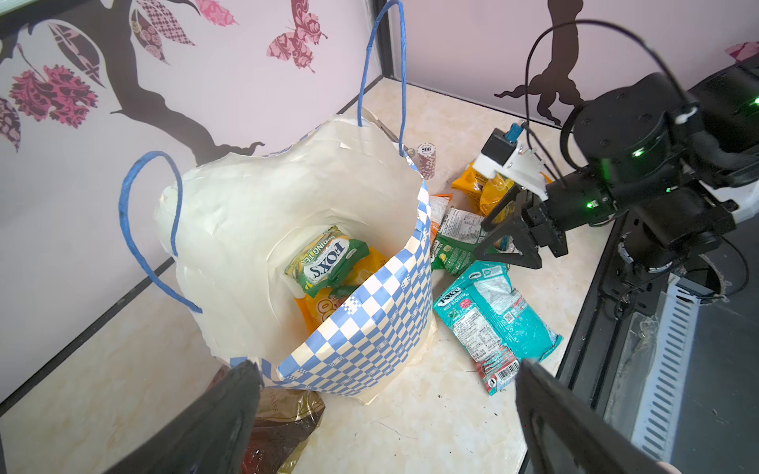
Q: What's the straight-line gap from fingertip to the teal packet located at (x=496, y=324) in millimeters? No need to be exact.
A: 358 millimetres.
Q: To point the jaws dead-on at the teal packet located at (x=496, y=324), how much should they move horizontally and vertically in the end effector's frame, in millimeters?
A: Right by 171 millimetres, then down by 214 millimetres.
